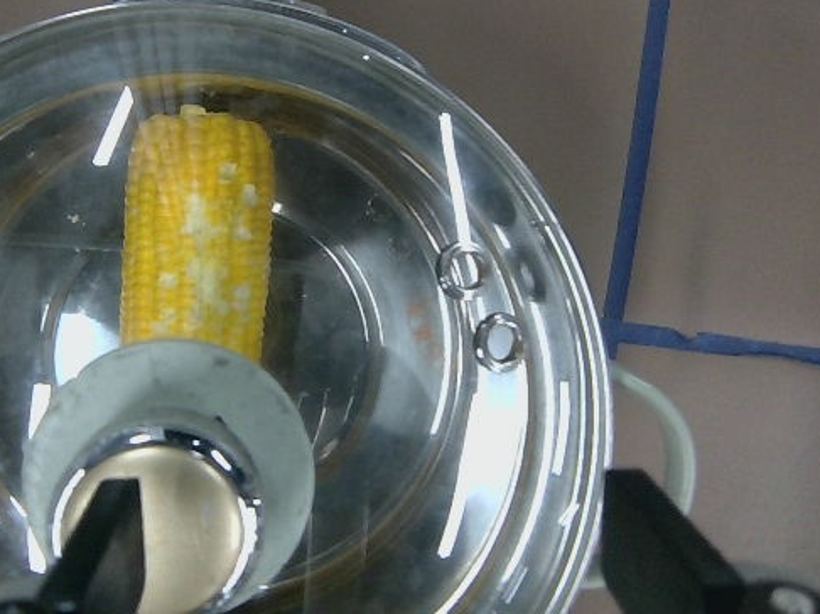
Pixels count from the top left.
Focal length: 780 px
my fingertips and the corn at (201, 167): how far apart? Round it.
Something like 5 in.
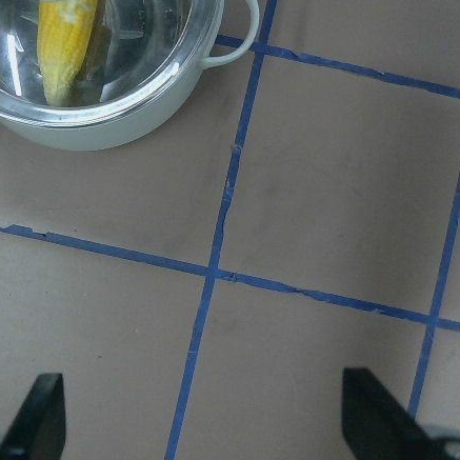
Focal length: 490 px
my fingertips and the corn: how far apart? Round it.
Something like 13 in.
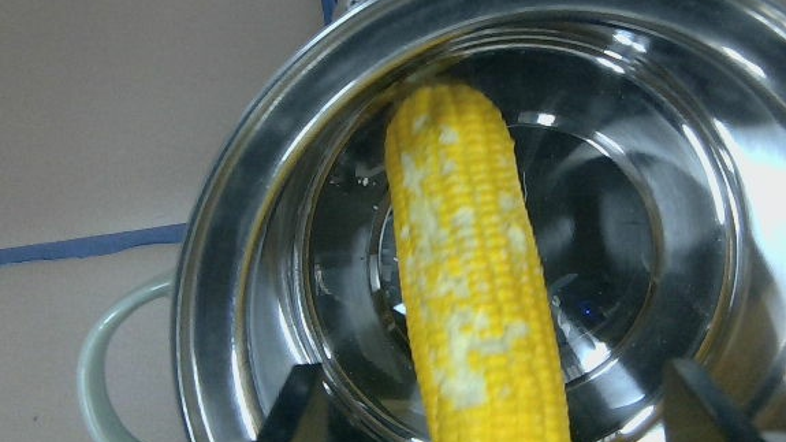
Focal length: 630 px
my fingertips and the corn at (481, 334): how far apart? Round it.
Something like 2 in.
